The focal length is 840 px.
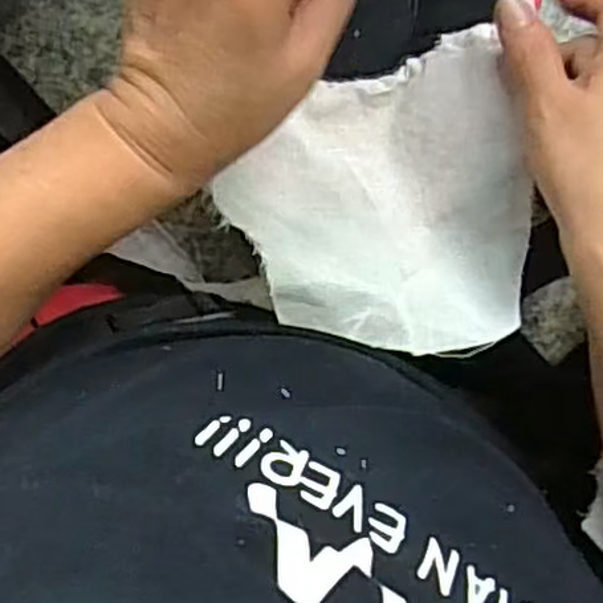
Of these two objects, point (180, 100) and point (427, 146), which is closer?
point (180, 100)

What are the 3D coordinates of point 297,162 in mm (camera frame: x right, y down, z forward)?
(-2, -68, 412)

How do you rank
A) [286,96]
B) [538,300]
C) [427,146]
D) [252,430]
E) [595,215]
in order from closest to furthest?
[252,430], [286,96], [595,215], [427,146], [538,300]

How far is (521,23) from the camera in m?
0.365

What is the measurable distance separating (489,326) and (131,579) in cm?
24.9

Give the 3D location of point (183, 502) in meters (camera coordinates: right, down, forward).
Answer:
(-0.031, 0.053, 0.220)

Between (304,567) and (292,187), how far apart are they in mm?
219

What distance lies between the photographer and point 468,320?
0.388 metres

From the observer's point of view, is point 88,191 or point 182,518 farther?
point 88,191

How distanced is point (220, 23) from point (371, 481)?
0.519 feet

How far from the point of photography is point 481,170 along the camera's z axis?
0.401 metres

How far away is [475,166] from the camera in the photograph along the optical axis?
40.2 cm

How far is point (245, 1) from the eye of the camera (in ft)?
0.894

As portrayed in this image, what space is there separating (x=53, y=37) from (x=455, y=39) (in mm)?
200

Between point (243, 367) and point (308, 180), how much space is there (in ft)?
0.419

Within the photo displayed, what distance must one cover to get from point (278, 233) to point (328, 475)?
13.1 centimetres

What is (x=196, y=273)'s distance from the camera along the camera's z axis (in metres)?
0.432

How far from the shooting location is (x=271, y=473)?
26.6 centimetres

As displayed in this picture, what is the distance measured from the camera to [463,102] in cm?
39.8

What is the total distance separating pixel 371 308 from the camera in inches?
14.56

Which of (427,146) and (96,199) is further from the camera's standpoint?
(427,146)

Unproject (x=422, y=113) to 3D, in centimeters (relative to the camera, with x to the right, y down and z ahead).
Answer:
(5.8, -9.2, 41.3)

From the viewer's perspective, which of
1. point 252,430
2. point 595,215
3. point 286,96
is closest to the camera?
point 252,430
